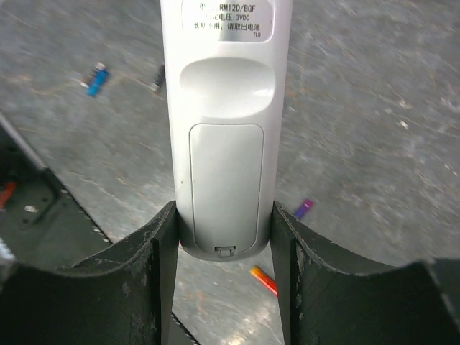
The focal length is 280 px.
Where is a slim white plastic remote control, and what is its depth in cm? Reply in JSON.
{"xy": [226, 47], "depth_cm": 8.9}
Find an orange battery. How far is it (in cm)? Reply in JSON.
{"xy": [269, 283], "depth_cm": 31.6}
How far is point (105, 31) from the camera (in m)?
0.416
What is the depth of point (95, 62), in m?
0.411
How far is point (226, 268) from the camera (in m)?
0.335
